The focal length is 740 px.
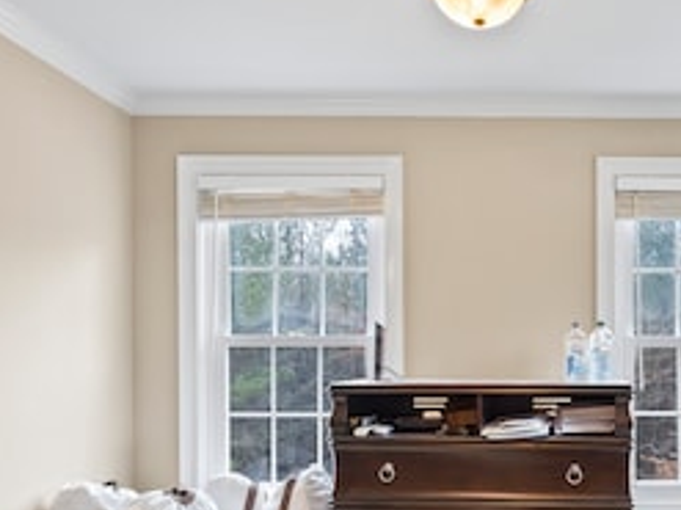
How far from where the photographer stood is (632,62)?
311 centimetres

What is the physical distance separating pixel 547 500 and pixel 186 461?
1838mm

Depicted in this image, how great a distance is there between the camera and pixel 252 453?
3797 mm

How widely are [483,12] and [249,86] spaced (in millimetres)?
1742

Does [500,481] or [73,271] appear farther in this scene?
[73,271]

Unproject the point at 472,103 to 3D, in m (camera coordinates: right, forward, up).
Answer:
(0.66, 3.67, 0.71)

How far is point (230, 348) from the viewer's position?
154 inches

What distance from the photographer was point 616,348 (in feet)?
11.1

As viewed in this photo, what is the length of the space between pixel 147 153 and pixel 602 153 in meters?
2.20

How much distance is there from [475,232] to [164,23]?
4.96 feet

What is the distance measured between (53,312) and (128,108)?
44.7 inches

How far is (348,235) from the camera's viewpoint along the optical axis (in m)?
3.83

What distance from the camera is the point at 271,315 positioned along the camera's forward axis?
389 centimetres

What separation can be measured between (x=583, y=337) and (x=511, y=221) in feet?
2.22

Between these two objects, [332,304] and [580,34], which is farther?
[332,304]

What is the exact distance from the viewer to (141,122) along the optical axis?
4.09 m

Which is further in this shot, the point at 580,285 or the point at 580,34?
the point at 580,285

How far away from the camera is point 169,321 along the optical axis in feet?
12.9

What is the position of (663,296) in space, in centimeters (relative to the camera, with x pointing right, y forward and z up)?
(159, 344, -19)

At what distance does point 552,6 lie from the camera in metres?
2.72

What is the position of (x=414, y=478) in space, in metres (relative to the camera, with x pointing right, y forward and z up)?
(0.30, 2.93, -0.91)
